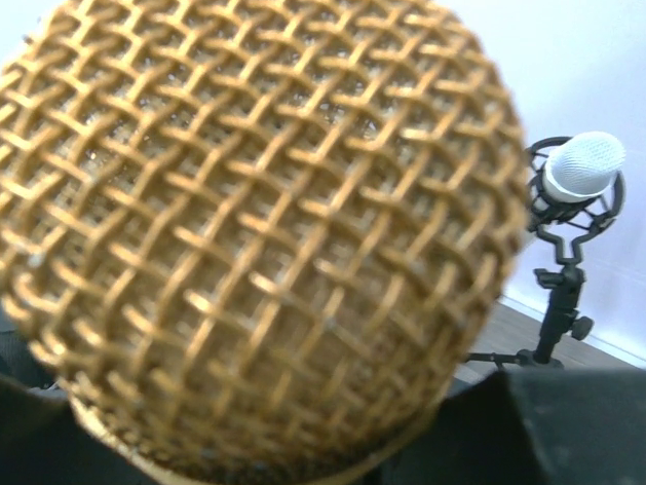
camera range to the point at (557,292): 40.5 cm
range to the point at (578,75): 51.5 cm
the point at (93,416) distance from viewpoint: 4.4 cm
